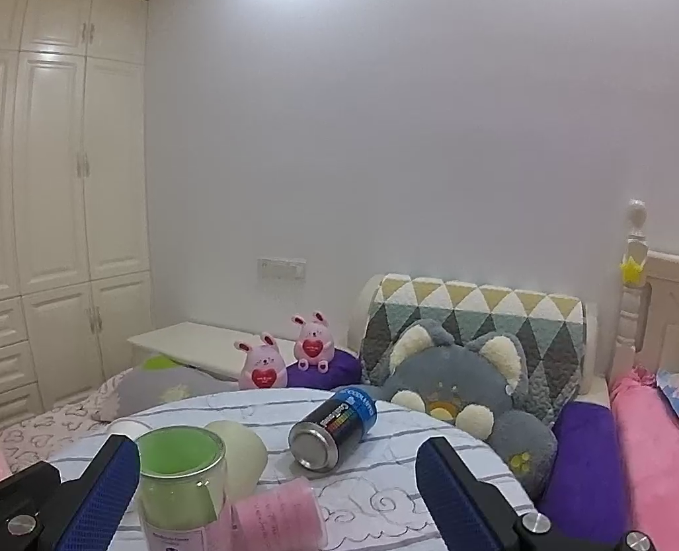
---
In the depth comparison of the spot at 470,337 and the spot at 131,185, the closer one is the spot at 470,337.
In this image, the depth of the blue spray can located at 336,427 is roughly 430 mm.
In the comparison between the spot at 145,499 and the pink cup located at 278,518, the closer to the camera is the spot at 145,499.
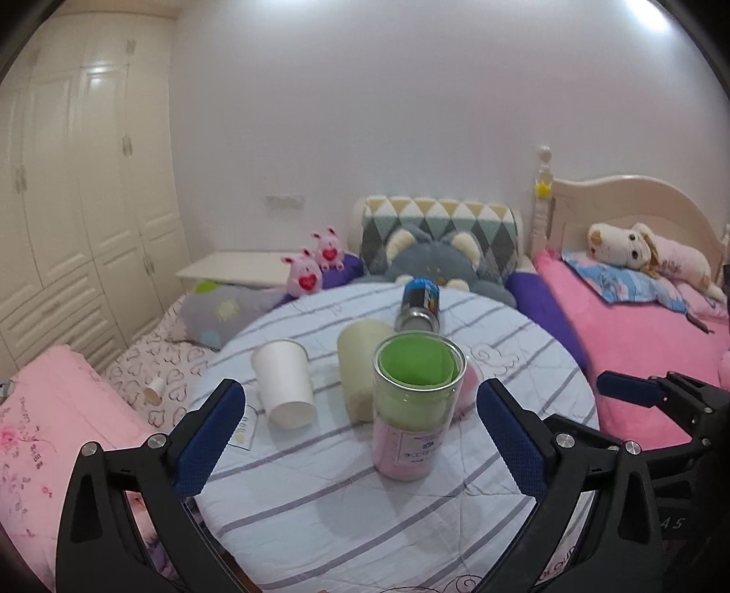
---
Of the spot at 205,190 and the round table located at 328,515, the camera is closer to the round table located at 328,515.
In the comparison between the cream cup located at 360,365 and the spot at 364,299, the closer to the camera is the cream cup located at 360,365.
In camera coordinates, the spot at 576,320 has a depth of 698 mm.
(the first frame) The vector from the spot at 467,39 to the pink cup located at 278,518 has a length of 1443 mm.
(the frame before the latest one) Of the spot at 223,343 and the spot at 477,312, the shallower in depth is the spot at 477,312.
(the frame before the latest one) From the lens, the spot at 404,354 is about 1106 mm away.
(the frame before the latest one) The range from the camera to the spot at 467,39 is 1182 mm.
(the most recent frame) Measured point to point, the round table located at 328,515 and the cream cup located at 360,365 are 164 mm apart.
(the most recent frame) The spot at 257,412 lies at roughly 309 mm from the camera.
